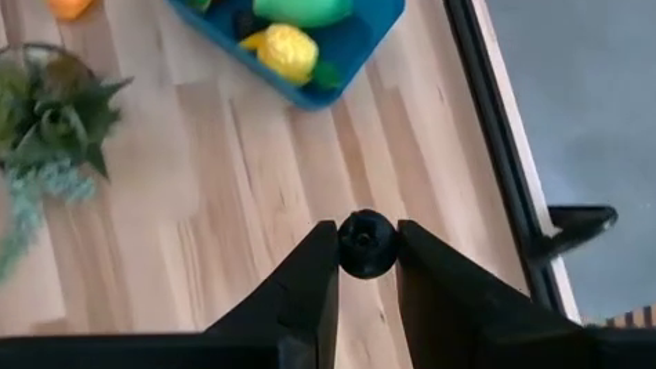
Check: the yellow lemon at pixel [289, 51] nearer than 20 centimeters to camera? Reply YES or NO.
NO.
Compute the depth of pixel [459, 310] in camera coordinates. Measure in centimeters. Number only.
6.6
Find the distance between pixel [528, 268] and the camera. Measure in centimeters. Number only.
43.4
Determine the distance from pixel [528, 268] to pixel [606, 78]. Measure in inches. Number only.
51.0
